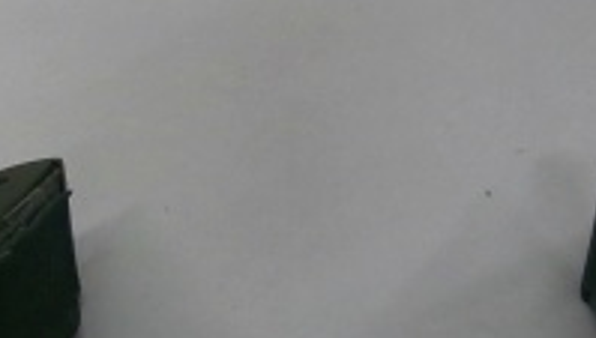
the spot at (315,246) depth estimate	10.7cm
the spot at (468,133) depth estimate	11.8cm
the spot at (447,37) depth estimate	12.9cm
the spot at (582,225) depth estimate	11.0cm
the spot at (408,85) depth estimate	12.3cm
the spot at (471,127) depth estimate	11.9cm
